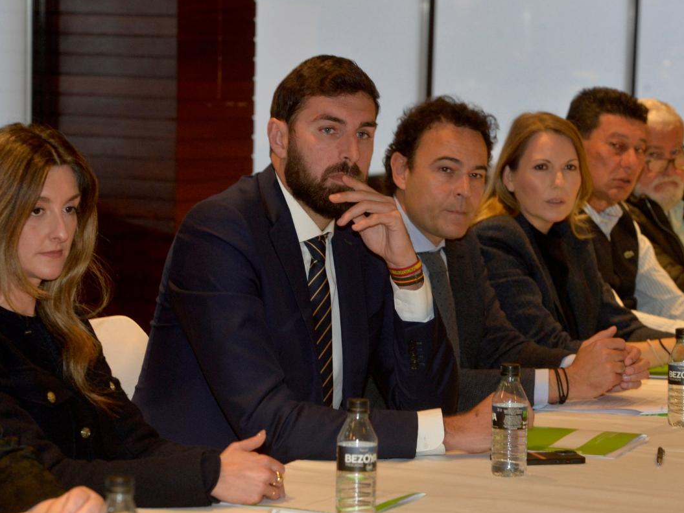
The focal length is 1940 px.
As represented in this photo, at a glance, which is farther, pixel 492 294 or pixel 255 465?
pixel 492 294

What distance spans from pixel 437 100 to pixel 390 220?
1508 mm

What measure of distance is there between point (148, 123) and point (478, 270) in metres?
2.45

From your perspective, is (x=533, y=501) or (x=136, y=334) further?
(x=136, y=334)

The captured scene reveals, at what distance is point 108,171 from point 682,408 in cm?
413

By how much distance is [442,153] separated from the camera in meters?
6.24

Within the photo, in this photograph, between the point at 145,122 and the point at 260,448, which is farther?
the point at 145,122

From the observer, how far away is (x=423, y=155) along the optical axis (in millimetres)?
6300

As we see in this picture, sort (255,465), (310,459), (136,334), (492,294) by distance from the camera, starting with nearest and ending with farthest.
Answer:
1. (255,465)
2. (310,459)
3. (136,334)
4. (492,294)

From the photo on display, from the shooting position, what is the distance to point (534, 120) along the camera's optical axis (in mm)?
7166

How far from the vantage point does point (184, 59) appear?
830 cm

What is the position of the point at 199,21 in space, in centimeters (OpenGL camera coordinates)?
(-61, 101, -834)

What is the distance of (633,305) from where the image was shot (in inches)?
333

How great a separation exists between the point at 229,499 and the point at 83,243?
1.02m

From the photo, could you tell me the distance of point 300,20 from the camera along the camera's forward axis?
970cm

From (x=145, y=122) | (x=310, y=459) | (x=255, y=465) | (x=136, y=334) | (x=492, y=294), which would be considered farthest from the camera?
(x=145, y=122)

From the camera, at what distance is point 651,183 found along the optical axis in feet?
30.7

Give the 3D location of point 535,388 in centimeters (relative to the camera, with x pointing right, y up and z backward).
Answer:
(54, -37, -540)

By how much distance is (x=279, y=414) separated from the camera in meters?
4.21

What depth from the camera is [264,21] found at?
30.4 feet

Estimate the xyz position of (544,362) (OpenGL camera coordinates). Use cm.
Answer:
(64, -33, -610)

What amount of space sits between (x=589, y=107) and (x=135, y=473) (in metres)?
5.10

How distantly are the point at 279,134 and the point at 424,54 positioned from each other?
244 inches
